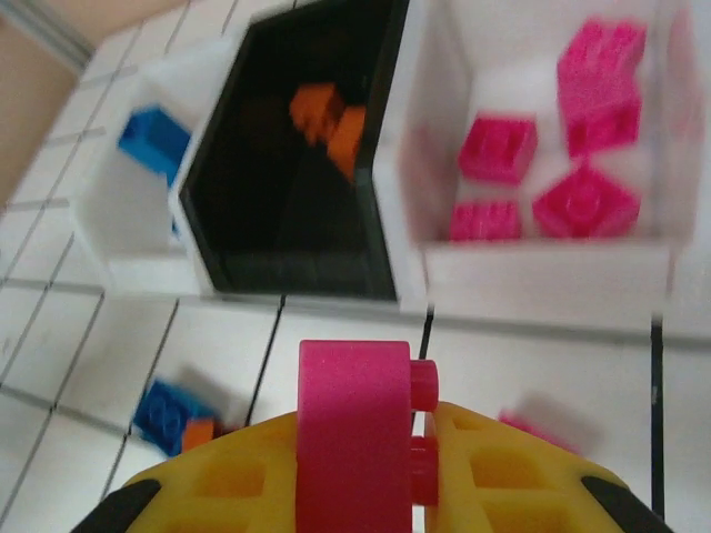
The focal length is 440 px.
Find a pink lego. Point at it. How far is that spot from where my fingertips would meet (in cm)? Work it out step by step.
Where the fingertips would meet: pixel (364, 433), depth ≈ 9.3 cm
Pink lego: pixel (500, 147), depth ≈ 22.2 cm
Ahead = object depth - fingertip depth = 22.2 - 9.3 = 12.9 cm
Right of the fingertips ≈ 7.2 cm
Down from the fingertips ≈ -9.7 cm
Straight-line distance = sqrt(ahead^2 + right^2 + down^2) = sqrt(12.9^2 + 7.2^2 + (-9.7)^2) = 17.7 cm
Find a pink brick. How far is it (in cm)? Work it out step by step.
Pixel: (478, 221)
Edges: (451, 222), (519, 220)
Span in the image = sqrt((519 - 451)^2 + (222 - 220)^2) = 68 px
True span ≈ 3.2 cm
Distance = focal length * true span / span in the image = 440 * 3.2 / 68 = 20.7 cm
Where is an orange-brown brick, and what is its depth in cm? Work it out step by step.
Pixel: (317, 106)
Edges: (315, 85), (319, 139)
Span in the image = sqrt((319 - 315)^2 + (139 - 85)^2) = 54 px
True span ≈ 3.6 cm
Distance = focal length * true span / span in the image = 440 * 3.6 / 54 = 29.3 cm
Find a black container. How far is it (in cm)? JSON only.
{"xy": [280, 224], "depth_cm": 30.1}
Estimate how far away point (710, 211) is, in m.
0.14
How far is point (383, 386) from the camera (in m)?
0.08
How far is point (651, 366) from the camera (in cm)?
17.6
